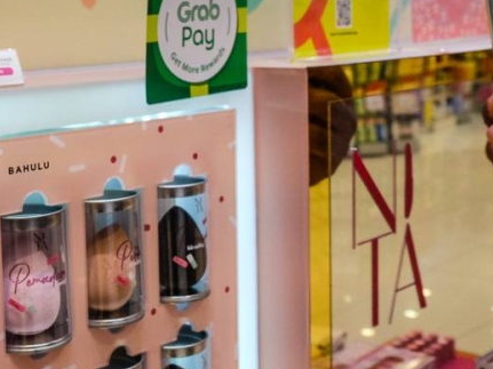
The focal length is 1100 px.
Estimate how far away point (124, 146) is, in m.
0.705
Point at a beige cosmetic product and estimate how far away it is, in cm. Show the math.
Position in the image: (114, 257)
Edge pixels: (113, 328), (114, 179)
Size in pixels = sqrt((114 - 113)^2 + (328 - 179)^2) = 149 px
Actual size ≈ 9.2 cm
Depth = focal length * actual size / size in pixels = 1100 * 9.2 / 149 = 67.9 cm
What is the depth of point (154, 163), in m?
0.723
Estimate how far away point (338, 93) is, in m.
0.787
